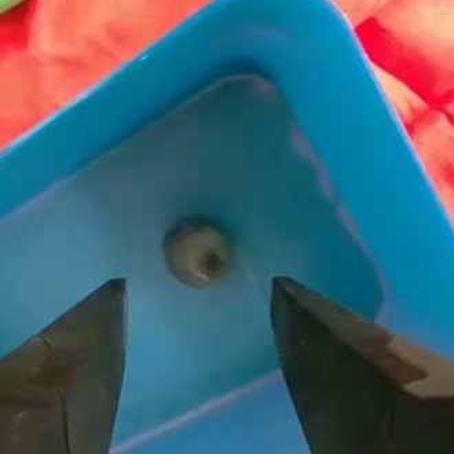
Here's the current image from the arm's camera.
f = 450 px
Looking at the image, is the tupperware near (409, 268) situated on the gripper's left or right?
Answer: Right.
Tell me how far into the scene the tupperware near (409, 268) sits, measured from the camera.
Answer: 0.135 meters.
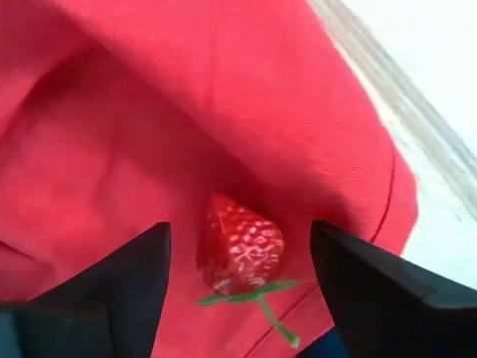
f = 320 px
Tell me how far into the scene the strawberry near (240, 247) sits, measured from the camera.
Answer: 0.099 meters.
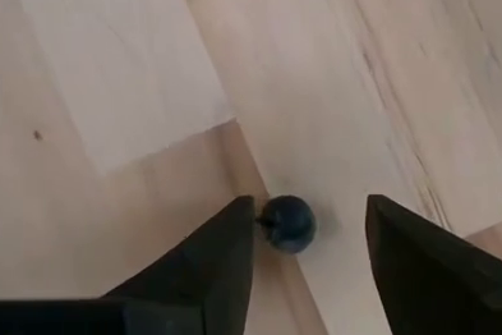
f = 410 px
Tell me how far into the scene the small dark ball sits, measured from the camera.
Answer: 0.108 meters.
